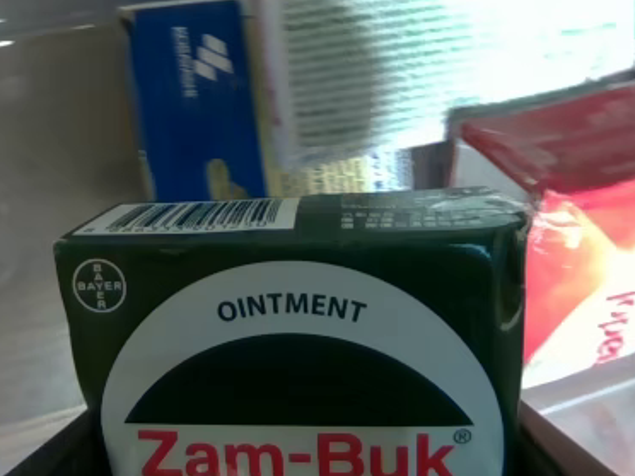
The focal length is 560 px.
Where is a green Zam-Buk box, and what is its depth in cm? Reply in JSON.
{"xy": [297, 326], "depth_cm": 7.0}
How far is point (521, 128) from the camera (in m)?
0.116
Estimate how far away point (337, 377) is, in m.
0.071
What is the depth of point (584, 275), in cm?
11.5
